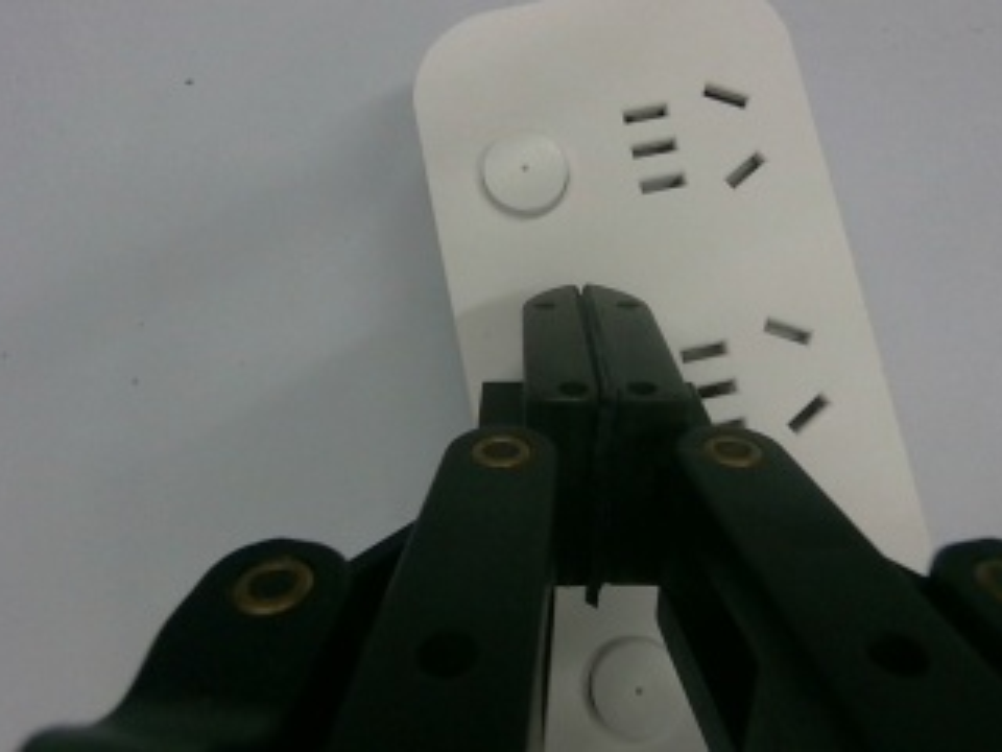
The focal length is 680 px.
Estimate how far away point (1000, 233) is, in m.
0.146
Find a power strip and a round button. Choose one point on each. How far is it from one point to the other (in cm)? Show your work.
Power strip: pixel (790, 249), depth: about 11.4 cm
Round button: pixel (524, 170), depth: about 11.5 cm
Gap across the image: about 4.7 cm
Depth gap = 11.5 - 11.4 = 0.1 cm
Total distance = sqrt(gap across the image^2 + depth gap^2) = sqrt(4.7^2 + 0.1^2) = 4.7 cm
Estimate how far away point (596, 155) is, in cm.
11.6
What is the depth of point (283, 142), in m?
0.147
